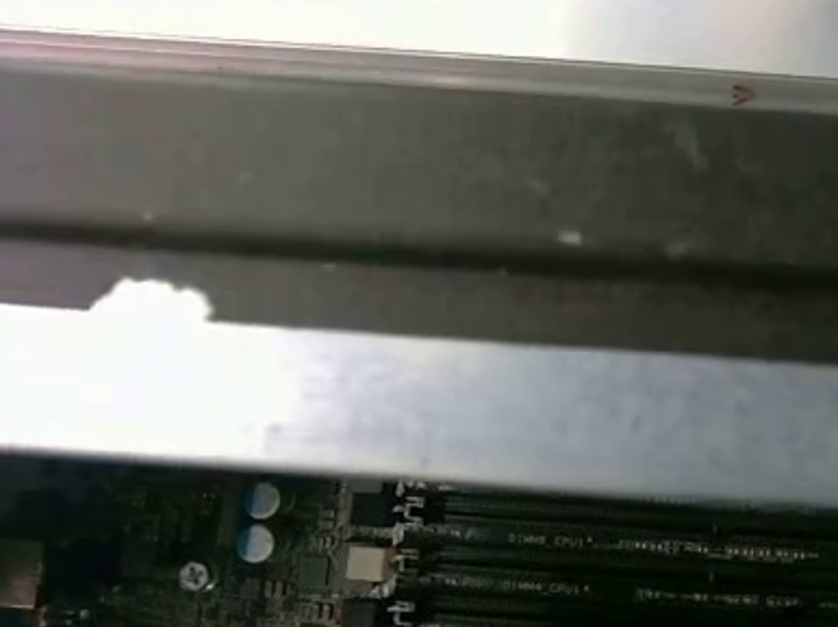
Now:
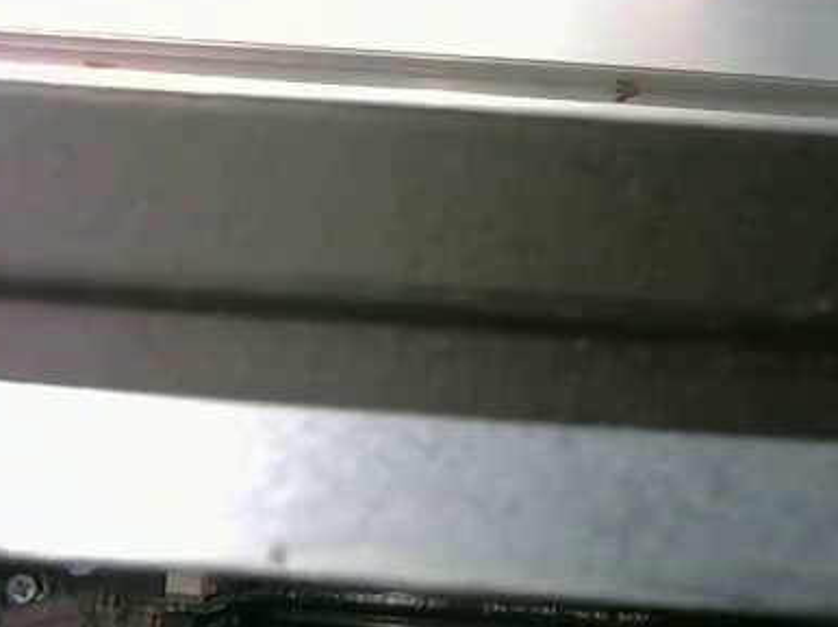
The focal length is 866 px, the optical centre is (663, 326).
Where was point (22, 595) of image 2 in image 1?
[195, 582]
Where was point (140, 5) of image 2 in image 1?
[274, 12]
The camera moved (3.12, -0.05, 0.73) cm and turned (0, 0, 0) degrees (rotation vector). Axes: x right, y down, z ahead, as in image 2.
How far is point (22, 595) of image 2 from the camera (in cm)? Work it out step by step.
In image 1: (195, 582)
Lens distortion: too large to triangulate
Depth ≈ 17.5 cm
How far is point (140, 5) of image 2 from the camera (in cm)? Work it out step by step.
In image 1: (274, 12)
Lens distortion: too large to triangulate
Depth ≈ 21.7 cm
